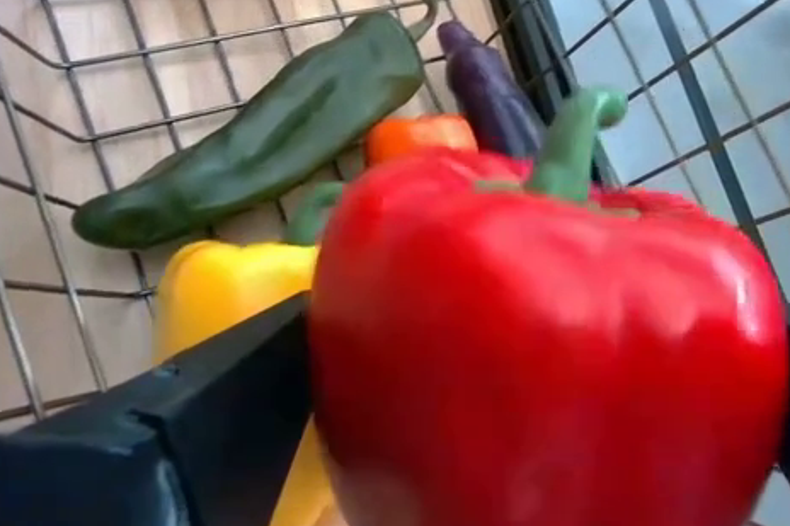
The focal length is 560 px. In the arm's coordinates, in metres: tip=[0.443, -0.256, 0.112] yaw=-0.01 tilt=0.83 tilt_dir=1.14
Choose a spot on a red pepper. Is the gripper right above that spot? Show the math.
Red pepper: at (550, 314)
Going straight down, the gripper lands at: (516, 324)
Gap right in the picture ~ -0.013 m (measured in the arm's xy plane; from this camera angle, the point appears right of the landing spot)
Gap up in the picture ~ -0.006 m
Picture right, in the arm's axes = (cos(yaw), sin(yaw)) = (cos(-0.01), sin(-0.01)) = (1.000, -0.010)
Picture up, in the arm's axes = (-sin(yaw), cos(yaw)) = (0.010, 1.000)
Move = gap right * picture right + gap up * picture up = -0.013 * (1.000, -0.010) + (-0.006) * (0.010, 1.000) = (-0.013, -0.006) m
Target = tip + move = (0.443, -0.256) + (-0.013, -0.006) = (0.430, -0.262) m
Length of the move = sqrt((-0.013)**2 + (-0.006)**2) = 0.014 m
Lined up (within 0.02 m)? 0.014 < 0.02, so yes
